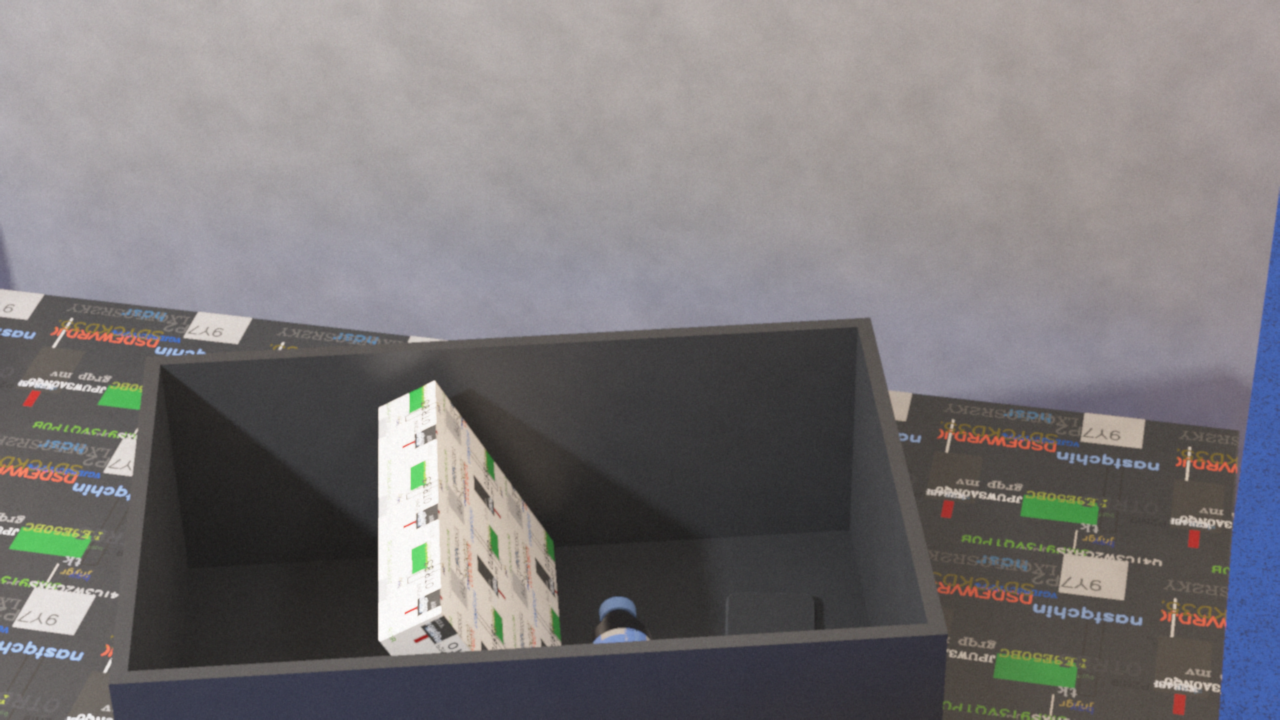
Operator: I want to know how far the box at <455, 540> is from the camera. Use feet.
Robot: 7.2 ft
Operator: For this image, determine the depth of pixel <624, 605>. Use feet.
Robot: 7.7 ft
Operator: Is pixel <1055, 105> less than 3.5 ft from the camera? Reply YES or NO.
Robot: NO
